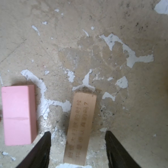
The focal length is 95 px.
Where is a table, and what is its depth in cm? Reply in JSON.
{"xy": [74, 36], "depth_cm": 11.3}
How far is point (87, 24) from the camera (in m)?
0.11
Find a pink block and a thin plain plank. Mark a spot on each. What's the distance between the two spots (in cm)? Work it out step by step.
Pink block: at (19, 115), depth ~ 10.1 cm
Thin plain plank: at (81, 116), depth ~ 10.3 cm
Offset in the image plane ~ 6.6 cm
Depth offset = 10.3 - 10.1 = 0.2 cm
Straight-line distance = sqrt(offset in the image plane**2 + depth offset**2) = sqrt(6.6**2 + 0.2**2) = 6.6 cm
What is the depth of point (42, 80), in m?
0.12
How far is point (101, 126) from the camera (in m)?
0.12
